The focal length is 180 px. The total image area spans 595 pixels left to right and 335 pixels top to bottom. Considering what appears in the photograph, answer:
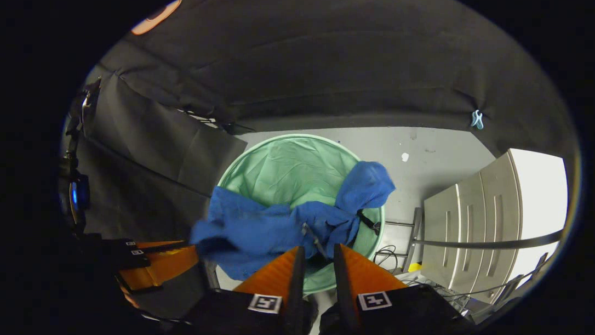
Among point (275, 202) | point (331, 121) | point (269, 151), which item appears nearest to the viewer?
point (269, 151)

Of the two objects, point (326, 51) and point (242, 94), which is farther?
point (242, 94)

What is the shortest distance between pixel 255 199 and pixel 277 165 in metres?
0.139

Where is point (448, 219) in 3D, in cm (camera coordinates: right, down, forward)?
(45.4, 17.4, 35.8)

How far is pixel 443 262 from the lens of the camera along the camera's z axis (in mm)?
309

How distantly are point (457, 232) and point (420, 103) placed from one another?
0.664m

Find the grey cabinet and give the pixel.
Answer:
(472, 221)

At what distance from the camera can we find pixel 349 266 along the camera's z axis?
10.2 centimetres

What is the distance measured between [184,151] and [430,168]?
53.82 inches

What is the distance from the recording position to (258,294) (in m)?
0.066

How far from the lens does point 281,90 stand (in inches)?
28.64

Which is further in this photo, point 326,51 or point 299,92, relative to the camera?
point 299,92

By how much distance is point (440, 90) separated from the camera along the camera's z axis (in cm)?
50.3

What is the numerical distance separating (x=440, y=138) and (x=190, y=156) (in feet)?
4.810

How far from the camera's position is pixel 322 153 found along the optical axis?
0.454 m

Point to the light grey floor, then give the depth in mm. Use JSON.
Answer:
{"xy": [433, 155], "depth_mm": 671}

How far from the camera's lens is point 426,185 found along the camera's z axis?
2.073 feet

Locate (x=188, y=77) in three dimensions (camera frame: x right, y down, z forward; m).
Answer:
(-0.550, -0.508, 0.623)

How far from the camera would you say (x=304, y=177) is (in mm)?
613
